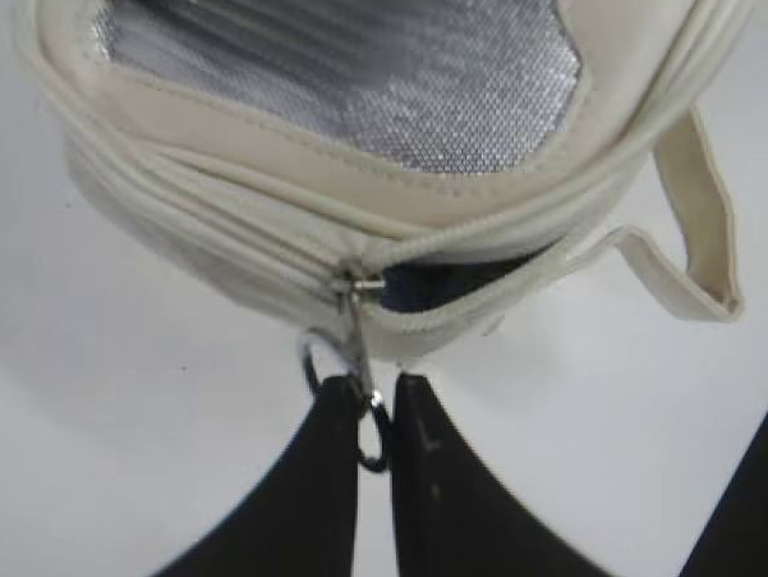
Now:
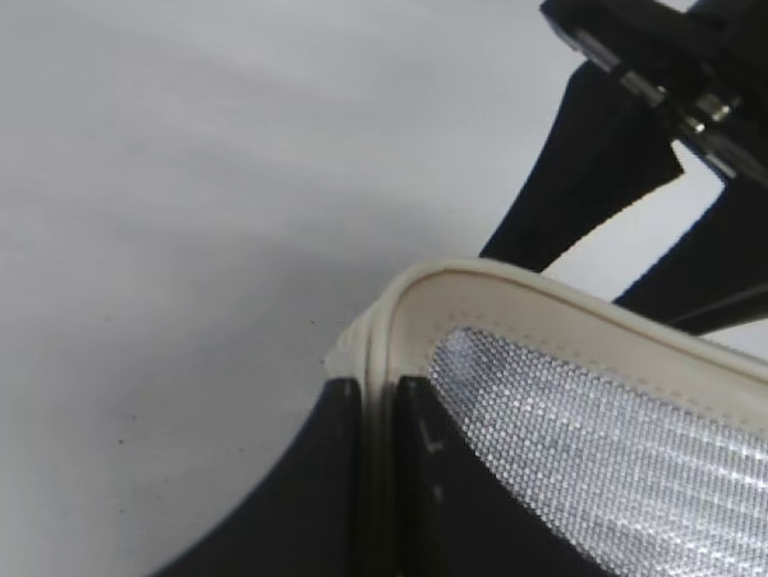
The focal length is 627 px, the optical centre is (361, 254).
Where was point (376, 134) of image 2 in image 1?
out of view
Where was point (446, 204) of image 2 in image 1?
out of view
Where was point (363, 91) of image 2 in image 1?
out of view
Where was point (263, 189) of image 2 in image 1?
out of view
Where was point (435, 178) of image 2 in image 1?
out of view
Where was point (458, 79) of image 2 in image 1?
out of view
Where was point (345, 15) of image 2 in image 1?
out of view
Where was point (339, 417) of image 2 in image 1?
on the gripper
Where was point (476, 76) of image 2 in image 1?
out of view
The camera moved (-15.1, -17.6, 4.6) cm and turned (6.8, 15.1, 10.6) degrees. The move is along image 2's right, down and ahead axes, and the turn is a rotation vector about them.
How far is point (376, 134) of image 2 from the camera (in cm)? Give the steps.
Same point in image 1: out of view, so can't triangulate
Depth: about 32.4 cm
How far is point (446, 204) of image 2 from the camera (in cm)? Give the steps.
Same point in image 1: out of view, so can't triangulate
Depth: about 31.4 cm
